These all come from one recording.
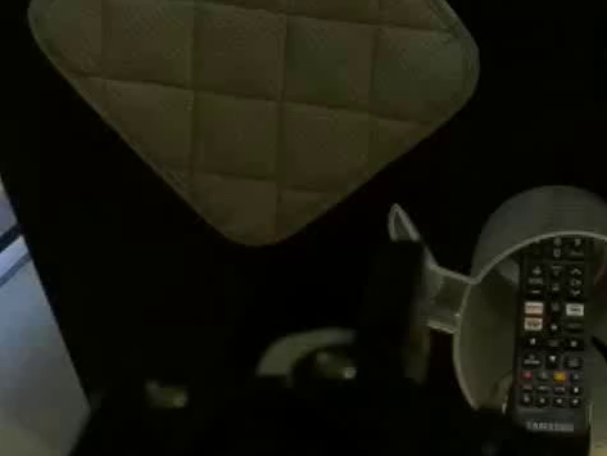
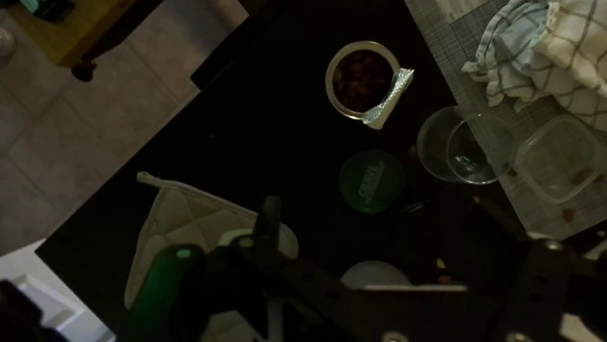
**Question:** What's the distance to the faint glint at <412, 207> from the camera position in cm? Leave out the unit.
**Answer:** 46.8

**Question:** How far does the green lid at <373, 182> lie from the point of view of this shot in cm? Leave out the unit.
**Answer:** 46.5

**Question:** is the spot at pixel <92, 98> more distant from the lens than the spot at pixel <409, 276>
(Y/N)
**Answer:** Y

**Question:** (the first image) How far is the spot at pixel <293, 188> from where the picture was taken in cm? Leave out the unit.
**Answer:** 61.1

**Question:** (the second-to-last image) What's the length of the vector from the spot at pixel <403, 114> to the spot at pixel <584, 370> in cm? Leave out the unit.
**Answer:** 18.9

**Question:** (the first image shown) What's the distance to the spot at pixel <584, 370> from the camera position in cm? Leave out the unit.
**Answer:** 52.3

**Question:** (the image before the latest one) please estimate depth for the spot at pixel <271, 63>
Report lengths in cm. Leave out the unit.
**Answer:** 57.6

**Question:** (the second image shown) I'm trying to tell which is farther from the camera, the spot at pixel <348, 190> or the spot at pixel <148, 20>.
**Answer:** spot at pixel <148, 20>

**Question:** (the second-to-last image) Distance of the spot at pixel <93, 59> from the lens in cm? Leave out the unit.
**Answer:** 59.4

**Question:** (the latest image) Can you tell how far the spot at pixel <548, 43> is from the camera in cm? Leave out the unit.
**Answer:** 34.6

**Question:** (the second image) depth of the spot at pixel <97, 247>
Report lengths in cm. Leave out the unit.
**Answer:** 50.4

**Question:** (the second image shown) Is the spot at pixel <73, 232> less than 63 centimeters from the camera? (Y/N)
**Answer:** Y

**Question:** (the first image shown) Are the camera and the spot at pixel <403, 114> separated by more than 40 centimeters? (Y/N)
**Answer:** Y

